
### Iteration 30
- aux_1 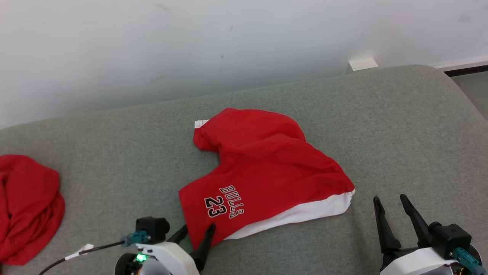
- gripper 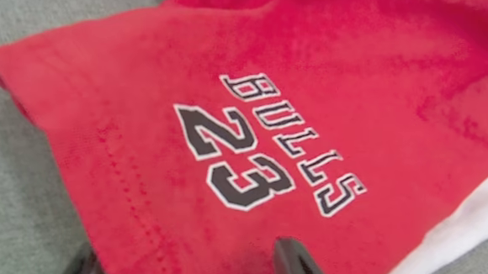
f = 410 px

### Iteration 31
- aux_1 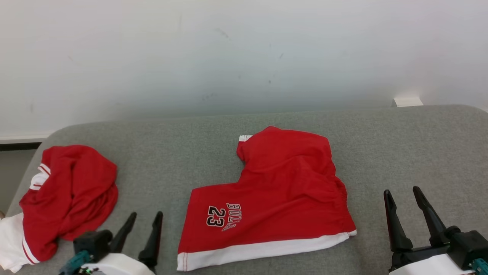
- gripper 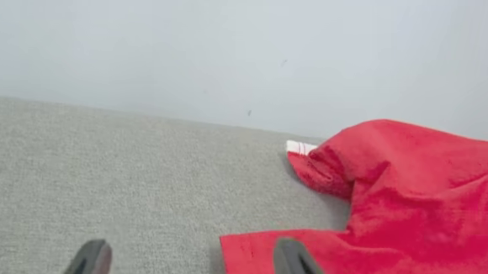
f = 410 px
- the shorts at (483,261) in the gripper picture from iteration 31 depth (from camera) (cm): 27
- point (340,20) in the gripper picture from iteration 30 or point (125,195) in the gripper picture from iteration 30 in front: point (125,195) in the gripper picture from iteration 30
